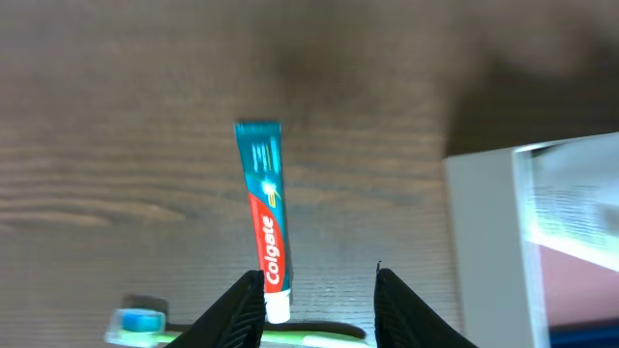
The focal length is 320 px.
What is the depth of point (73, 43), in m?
0.243
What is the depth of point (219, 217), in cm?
24.2
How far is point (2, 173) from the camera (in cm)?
24.2
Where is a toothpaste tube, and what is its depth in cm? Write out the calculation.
Location: (258, 135)
Endpoints: (257, 122), (271, 322)
Size in pixels = √((271 - 257)² + (322 - 122)²) = 200 px
Real size ≈ 15.1 cm
Distance = focal length · real size / size in pixels = 320 · 15.1 / 200 = 24.2 cm
